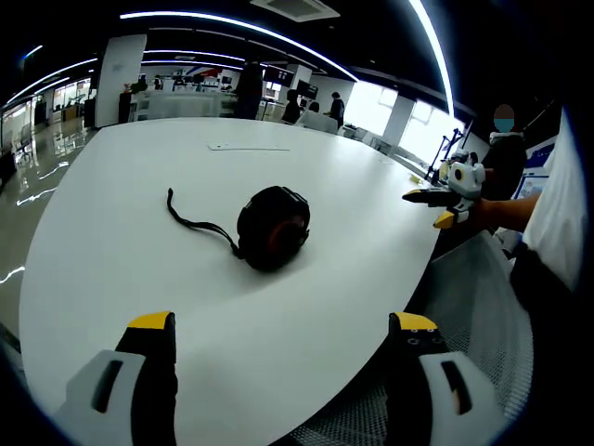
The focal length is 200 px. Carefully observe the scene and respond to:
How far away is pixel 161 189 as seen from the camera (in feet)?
0.961

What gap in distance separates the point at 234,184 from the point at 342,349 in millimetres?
334

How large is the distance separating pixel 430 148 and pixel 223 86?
6.118 m

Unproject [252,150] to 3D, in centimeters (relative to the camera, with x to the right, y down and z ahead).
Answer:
(-11.7, -23.7, 56.9)

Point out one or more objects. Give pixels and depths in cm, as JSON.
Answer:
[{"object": "tape measure", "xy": [274, 228], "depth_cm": 19.9}]

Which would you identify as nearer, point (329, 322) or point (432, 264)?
point (329, 322)

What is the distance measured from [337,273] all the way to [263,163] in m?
0.368

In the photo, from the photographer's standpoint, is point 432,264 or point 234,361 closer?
point 234,361

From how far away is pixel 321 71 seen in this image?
516.8cm

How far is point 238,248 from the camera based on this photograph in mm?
236

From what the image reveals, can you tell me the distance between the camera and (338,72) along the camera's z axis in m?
4.929

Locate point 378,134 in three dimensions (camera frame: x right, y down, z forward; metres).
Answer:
(2.671, -2.833, 5.061)

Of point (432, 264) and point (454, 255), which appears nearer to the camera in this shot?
point (454, 255)

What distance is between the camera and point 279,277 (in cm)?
22.6

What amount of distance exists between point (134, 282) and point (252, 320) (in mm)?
136

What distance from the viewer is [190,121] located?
0.776 m

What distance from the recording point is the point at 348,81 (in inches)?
200.53

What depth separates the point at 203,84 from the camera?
3900mm
